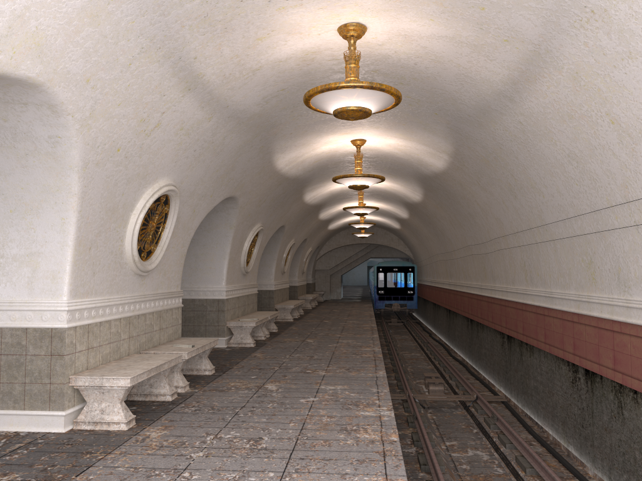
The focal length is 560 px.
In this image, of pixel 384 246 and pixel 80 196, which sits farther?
pixel 384 246

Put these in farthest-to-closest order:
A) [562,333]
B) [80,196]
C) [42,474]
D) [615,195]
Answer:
1. [562,333]
2. [615,195]
3. [80,196]
4. [42,474]

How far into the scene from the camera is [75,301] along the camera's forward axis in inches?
214

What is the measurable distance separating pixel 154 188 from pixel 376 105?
9.28 ft

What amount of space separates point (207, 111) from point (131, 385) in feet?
10.3

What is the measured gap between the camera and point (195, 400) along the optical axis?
6516 millimetres

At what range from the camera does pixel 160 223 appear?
24.6ft

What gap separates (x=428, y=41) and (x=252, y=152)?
3798 mm

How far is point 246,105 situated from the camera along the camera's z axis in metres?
7.02

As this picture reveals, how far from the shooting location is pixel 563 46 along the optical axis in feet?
15.5

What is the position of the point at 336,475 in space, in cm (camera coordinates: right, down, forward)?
(11, 173, 411)

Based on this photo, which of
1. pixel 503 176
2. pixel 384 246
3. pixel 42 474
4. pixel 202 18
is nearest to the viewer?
pixel 42 474

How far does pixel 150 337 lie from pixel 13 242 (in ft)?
8.06

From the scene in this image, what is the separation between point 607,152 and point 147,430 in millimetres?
5148

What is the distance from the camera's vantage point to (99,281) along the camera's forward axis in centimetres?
594

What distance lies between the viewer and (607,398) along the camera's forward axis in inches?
260

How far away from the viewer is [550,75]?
523cm

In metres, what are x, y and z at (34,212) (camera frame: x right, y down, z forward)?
(-2.70, -0.27, 5.24)

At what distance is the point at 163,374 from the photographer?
6.56 metres

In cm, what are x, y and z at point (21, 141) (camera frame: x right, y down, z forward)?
(-257, -85, 477)

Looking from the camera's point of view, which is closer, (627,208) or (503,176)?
(627,208)

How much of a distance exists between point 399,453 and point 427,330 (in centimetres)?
2041

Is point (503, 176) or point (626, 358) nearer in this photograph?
point (626, 358)
